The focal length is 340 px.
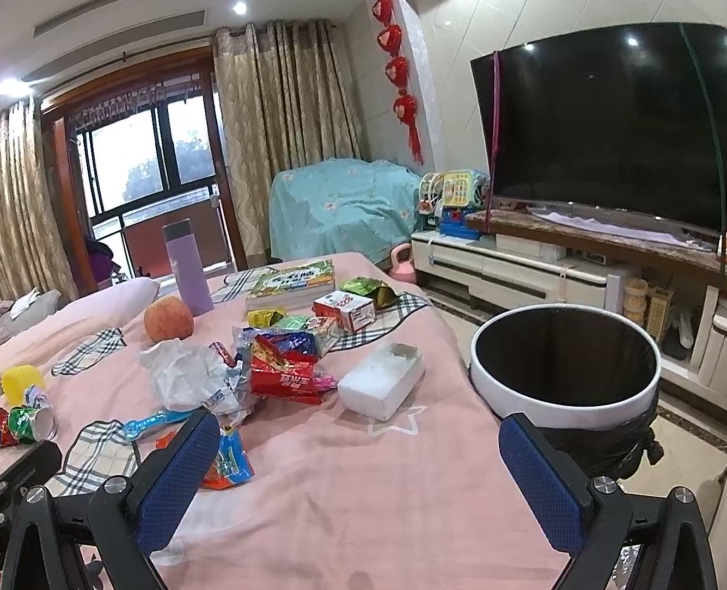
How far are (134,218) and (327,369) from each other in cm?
414.0

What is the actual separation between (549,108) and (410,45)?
3.649 feet

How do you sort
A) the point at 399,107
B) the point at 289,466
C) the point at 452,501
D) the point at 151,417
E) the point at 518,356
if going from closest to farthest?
the point at 452,501
the point at 289,466
the point at 151,417
the point at 518,356
the point at 399,107

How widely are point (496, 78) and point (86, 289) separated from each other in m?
3.080

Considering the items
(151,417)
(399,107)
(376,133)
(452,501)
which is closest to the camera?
(452,501)

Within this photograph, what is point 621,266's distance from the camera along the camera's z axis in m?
0.922

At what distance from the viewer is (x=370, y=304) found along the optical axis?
1.510 feet

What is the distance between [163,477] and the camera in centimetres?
6.5

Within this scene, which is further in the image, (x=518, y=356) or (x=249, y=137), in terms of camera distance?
(x=249, y=137)

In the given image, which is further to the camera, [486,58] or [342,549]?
[486,58]

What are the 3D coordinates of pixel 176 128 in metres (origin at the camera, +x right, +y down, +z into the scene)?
(-2.225, -2.045, 3.221)

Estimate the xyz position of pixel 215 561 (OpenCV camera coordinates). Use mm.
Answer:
(-97, 172, 151)

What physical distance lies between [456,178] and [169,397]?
1.652m

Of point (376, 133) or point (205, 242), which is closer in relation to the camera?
point (376, 133)

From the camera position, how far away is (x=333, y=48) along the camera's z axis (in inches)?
92.45

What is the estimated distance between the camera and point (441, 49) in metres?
1.599

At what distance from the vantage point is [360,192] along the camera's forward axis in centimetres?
197.0

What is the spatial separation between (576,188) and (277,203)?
1959 mm

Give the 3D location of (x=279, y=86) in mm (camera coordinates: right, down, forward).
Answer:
(-663, -1692, 2262)

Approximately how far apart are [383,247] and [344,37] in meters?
2.118

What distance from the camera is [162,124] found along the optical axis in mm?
3147

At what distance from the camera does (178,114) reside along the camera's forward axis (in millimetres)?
3161

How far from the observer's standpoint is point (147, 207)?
11.049 feet
